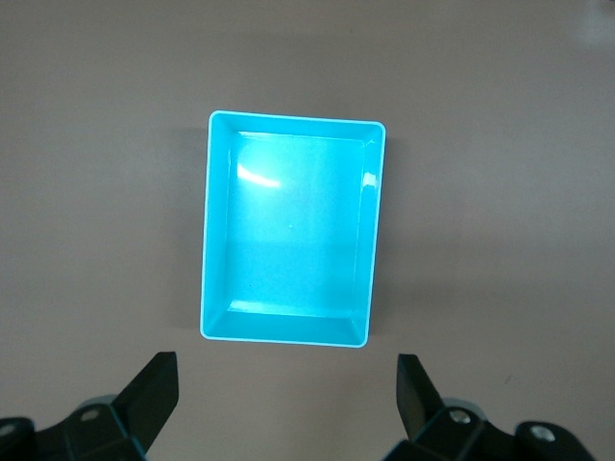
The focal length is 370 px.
[request] Find the depth of pixel [135, 60]. Answer in centimeters. Just the number.
[reply] 58.8
[request] How much distance separates the camera from pixel [223, 176], in centimeters? Just the number.
[reply] 58.4
[request] Work out how far pixel [597, 446] is from the camera's viewpoint. Answer in centimeters. Just the number.
[reply] 67.7
[request] What's the camera depth reading for pixel [173, 326], in centimeters? Just the number.
[reply] 63.3
[request] Estimate the distance between the camera and pixel [55, 339]. Answer in centimeters. Just the number.
[reply] 62.8
